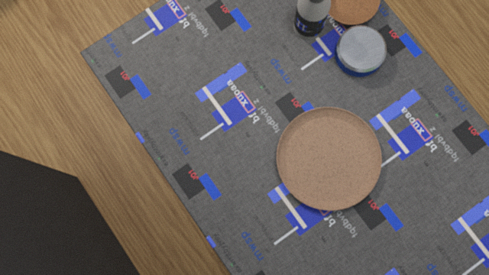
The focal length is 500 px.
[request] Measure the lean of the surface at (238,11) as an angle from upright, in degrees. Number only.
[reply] 90
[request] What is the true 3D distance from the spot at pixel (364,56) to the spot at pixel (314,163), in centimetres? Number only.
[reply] 19.9
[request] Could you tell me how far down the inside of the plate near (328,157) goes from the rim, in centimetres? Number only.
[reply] 1.1
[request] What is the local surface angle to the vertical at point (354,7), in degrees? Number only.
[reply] 90
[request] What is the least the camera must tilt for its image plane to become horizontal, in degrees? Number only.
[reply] 11
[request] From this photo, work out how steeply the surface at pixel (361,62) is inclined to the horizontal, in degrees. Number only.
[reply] 0
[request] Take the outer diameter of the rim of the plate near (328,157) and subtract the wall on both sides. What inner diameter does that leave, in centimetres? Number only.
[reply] 17.2
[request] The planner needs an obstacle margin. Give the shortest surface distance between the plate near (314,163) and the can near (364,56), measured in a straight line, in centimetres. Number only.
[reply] 6.5
